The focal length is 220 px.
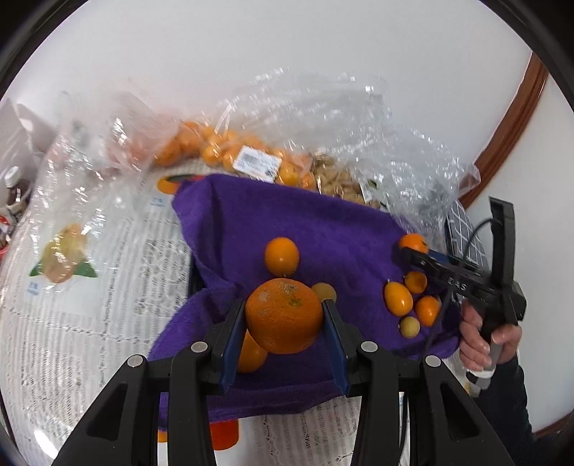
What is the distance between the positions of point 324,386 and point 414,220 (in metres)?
0.300

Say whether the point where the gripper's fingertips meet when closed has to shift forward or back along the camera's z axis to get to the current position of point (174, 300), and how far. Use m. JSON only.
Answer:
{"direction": "forward", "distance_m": 0.031}

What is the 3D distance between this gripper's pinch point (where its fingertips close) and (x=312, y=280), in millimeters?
93

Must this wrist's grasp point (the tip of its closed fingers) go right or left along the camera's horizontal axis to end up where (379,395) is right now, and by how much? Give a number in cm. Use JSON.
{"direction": "right", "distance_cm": 2.9}

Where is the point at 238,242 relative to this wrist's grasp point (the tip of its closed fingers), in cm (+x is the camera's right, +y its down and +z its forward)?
(-4.4, -4.1, 8.4)

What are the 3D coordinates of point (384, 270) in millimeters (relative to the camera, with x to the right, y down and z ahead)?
(131, 29, 267)

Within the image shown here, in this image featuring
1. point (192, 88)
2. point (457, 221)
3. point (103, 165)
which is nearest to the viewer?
point (103, 165)

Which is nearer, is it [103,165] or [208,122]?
[103,165]

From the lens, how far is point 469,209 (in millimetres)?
522

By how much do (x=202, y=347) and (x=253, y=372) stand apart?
0.091 metres

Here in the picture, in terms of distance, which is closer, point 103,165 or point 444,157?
point 103,165

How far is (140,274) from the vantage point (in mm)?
161

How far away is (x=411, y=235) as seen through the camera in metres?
0.259

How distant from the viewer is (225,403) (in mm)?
103

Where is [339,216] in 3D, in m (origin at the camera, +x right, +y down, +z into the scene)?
(0.073, -0.042, 0.280)

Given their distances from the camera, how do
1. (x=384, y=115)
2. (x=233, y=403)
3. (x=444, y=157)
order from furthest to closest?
(x=384, y=115)
(x=444, y=157)
(x=233, y=403)

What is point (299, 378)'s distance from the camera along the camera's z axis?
0.155 m

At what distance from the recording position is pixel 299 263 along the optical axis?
227 mm

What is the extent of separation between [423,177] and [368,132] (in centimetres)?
11.9

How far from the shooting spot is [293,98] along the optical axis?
27.1 cm

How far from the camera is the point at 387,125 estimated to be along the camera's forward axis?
0.942ft

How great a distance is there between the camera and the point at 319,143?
0.318 m

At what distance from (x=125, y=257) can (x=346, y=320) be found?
219mm

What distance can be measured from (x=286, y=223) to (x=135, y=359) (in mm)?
214

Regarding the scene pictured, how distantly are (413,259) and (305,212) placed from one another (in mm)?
147

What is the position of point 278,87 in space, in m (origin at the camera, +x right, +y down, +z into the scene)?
(-0.007, -0.229, 0.252)
